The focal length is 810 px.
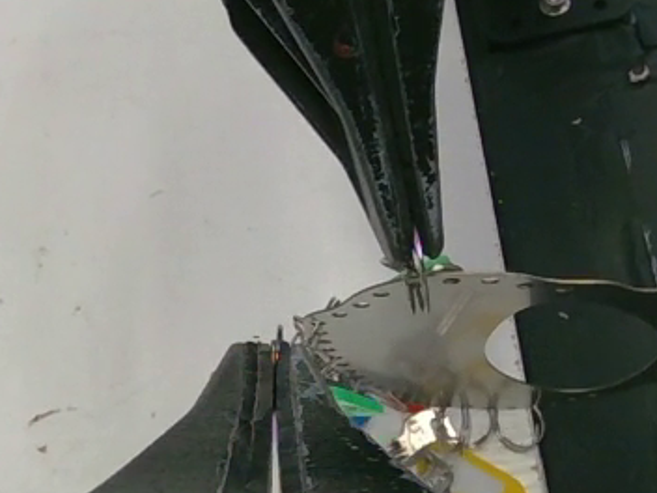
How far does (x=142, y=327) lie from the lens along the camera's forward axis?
39.8cm

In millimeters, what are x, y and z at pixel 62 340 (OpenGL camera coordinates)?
(-135, -48, -405)

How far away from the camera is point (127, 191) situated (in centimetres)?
42.4

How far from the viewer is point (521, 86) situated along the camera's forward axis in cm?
39.3

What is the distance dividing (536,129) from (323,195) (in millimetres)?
104

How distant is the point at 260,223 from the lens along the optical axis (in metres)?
0.401

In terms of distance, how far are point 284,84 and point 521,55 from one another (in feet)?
0.767

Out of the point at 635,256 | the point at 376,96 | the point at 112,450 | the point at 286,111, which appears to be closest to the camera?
the point at 376,96

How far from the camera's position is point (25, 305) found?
416 millimetres

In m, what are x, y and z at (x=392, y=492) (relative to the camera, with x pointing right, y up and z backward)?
(0.006, -0.024, -0.080)

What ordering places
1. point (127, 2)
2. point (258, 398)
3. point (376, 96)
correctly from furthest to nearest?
1. point (127, 2)
2. point (376, 96)
3. point (258, 398)

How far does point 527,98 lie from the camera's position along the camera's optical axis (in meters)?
0.391

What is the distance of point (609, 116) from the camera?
37.9 cm

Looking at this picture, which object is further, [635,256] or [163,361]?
[163,361]

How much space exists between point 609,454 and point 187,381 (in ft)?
0.620

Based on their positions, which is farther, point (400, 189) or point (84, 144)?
point (84, 144)

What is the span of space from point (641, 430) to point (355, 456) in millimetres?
275

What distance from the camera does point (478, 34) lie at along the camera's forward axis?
405mm

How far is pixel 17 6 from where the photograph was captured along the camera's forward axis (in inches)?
18.92

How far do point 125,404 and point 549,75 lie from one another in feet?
0.840

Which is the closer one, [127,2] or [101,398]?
[101,398]

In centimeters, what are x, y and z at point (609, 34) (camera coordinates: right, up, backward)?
(13.2, 10.0, -39.1)

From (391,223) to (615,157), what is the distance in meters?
0.231
